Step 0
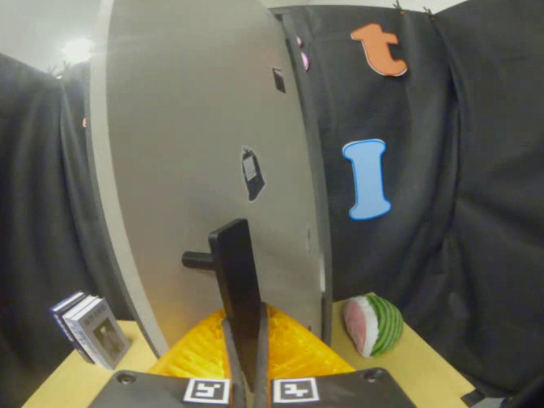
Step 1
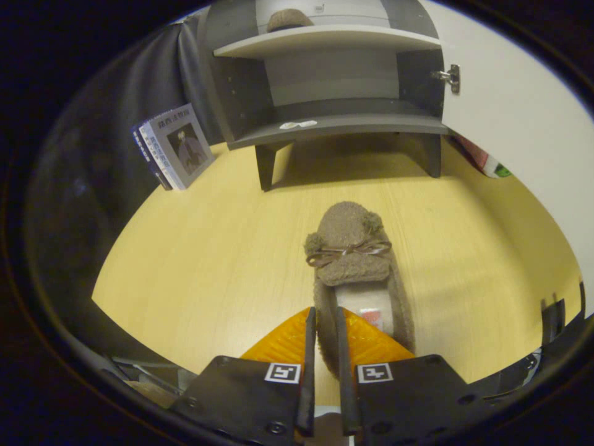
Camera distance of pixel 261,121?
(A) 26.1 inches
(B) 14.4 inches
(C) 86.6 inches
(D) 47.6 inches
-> B
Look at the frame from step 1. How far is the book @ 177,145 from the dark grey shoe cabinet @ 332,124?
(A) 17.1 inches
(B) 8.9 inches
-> A
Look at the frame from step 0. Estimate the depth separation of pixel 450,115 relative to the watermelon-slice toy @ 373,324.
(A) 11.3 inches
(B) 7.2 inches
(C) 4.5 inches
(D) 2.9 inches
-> B
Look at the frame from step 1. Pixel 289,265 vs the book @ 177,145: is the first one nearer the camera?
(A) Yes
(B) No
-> A
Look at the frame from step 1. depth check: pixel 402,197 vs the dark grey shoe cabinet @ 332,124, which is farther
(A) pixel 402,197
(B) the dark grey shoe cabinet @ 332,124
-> A
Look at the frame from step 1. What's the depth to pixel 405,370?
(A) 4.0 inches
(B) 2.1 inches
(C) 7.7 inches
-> B
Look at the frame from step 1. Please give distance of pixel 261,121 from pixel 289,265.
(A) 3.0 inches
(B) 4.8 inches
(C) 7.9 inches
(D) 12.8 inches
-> D
